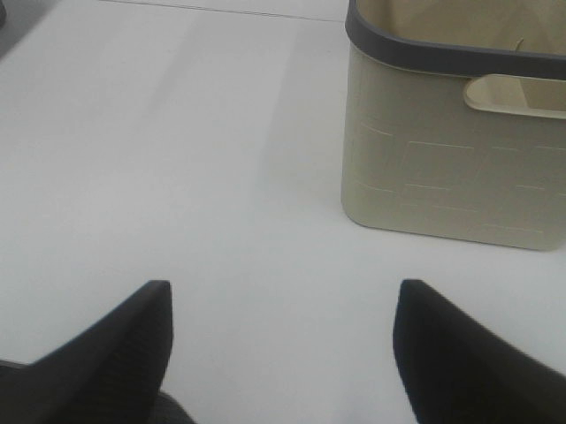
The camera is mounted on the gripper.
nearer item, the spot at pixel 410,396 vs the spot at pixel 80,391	the spot at pixel 80,391
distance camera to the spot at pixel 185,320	14.7 inches
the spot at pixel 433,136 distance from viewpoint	12.5 inches
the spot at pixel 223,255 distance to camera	16.2 inches
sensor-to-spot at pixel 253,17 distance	26.8 inches
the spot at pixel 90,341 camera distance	3.3 inches
